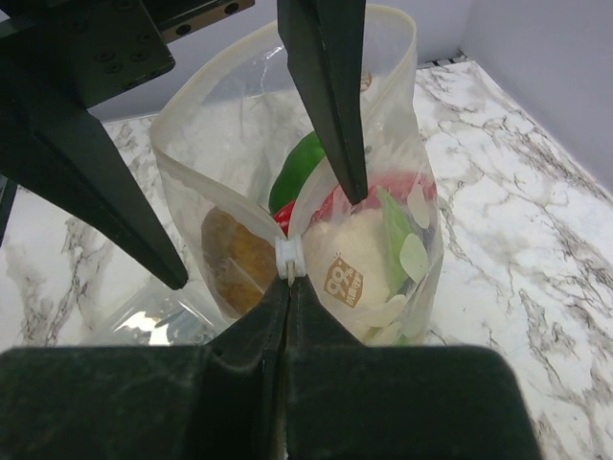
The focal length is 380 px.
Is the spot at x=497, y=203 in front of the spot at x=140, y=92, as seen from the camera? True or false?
true
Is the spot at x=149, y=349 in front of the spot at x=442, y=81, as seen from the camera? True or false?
true
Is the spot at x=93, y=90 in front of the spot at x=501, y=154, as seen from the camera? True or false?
true
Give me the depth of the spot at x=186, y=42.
Depth: 54.3 cm.
